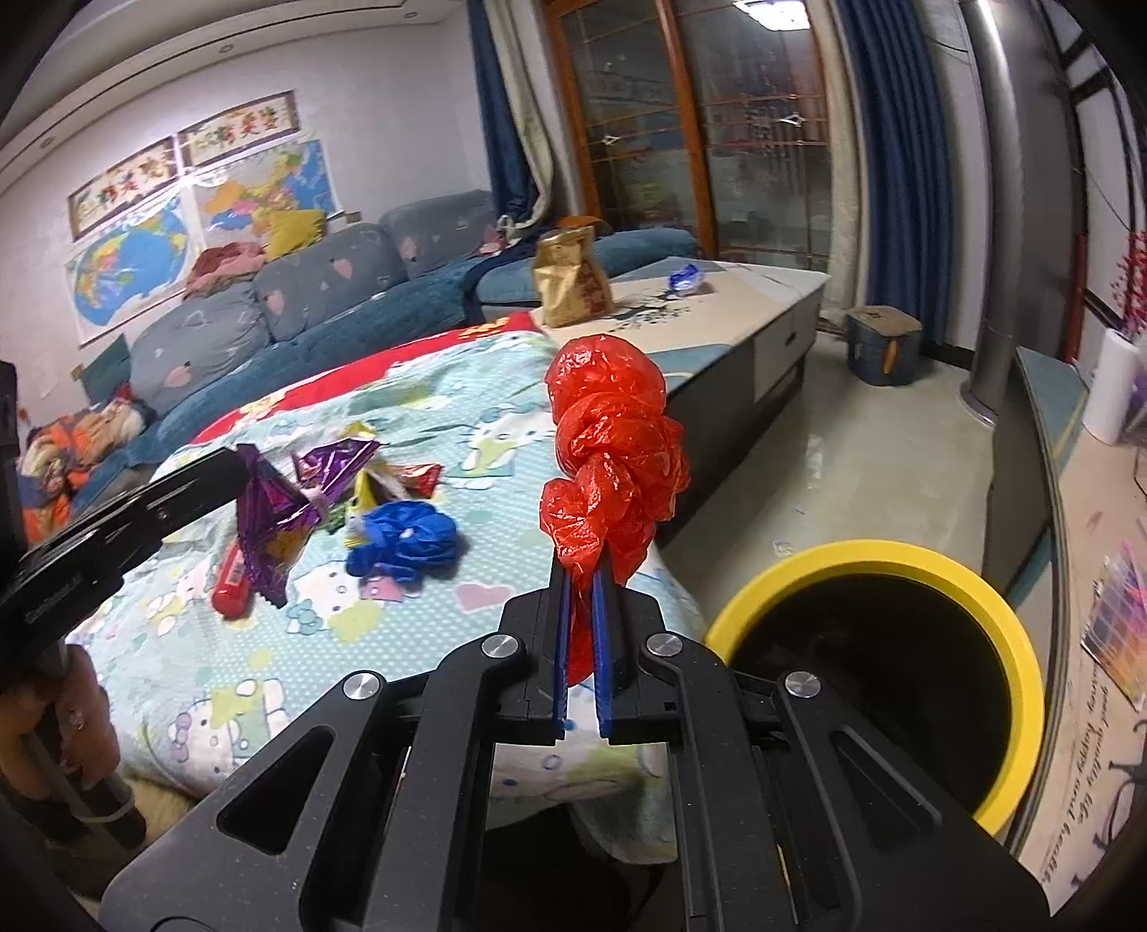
When the red plastic bag at (623,461) and the brown paper bag at (571,282) are compared by distance to the camera, the closer is the red plastic bag.
The width of the brown paper bag at (571,282) is 18 centimeters.
